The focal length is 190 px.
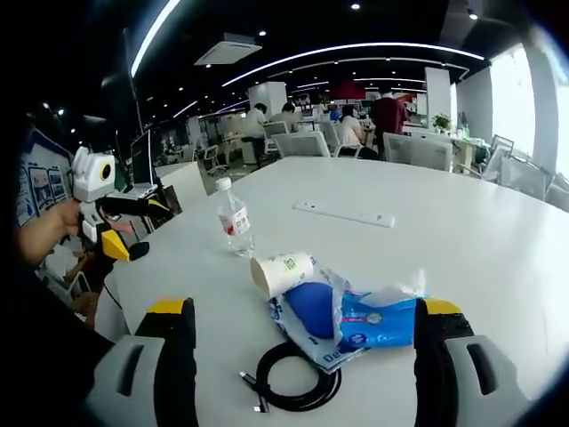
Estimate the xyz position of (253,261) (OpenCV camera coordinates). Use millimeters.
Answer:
(-71, 67, 276)

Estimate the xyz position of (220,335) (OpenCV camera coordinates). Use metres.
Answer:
(-0.132, 0.195, 0.243)

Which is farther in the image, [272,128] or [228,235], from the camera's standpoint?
[272,128]

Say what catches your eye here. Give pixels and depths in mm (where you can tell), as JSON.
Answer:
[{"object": "white table", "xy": [462, 231]}, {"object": "blue plastic packet", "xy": [356, 318], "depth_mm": 201}, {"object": "long white strip", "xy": [343, 214], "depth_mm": 514}, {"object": "clear water bottle", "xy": [235, 219]}, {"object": "coiled black cable", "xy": [293, 389]}, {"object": "white paper cup", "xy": [283, 271], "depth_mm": 263}]

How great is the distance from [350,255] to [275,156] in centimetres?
323.0

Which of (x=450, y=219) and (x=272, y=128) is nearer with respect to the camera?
(x=450, y=219)

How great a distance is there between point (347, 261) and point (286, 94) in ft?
19.856

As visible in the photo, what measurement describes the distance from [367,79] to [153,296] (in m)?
6.397

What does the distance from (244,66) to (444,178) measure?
17.036 feet

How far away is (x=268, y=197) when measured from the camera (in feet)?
2.241

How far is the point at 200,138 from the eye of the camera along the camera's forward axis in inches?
187.14

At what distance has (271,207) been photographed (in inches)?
23.80

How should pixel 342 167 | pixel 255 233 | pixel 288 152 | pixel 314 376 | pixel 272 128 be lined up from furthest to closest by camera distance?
1. pixel 272 128
2. pixel 288 152
3. pixel 342 167
4. pixel 255 233
5. pixel 314 376

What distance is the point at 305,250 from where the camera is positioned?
0.411 meters

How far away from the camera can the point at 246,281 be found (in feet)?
1.141

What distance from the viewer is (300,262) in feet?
0.930

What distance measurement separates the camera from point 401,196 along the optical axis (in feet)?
1.874

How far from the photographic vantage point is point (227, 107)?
5066 millimetres
